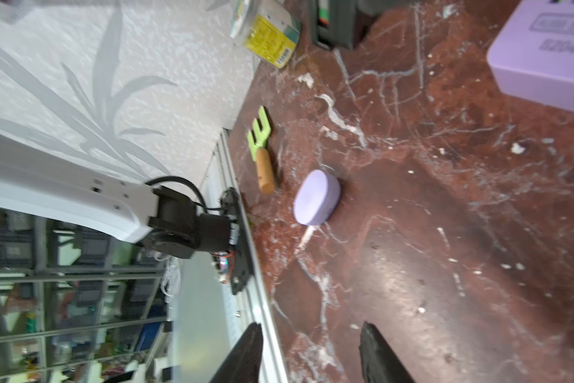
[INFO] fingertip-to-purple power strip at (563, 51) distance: 17 centimetres.
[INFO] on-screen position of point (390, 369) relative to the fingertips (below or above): Below.
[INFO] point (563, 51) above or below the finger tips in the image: Above.
